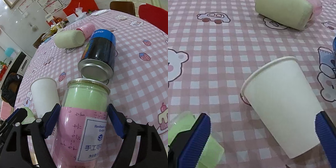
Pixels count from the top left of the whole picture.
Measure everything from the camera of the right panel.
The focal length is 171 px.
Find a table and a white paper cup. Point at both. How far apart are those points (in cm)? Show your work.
Table: at (194, 40), depth ~ 26.8 cm
White paper cup: at (283, 103), depth ~ 15.0 cm
Difference across the image ~ 15.4 cm
Depth difference = 26.8 - 15.0 = 11.8 cm
Total distance = sqrt(difference across the image**2 + depth difference**2) = sqrt(15.4**2 + 11.8**2) = 19.4 cm
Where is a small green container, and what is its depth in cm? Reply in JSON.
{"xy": [210, 157], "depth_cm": 10.8}
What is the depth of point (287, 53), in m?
0.292
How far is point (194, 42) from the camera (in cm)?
26.3
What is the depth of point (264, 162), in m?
0.160
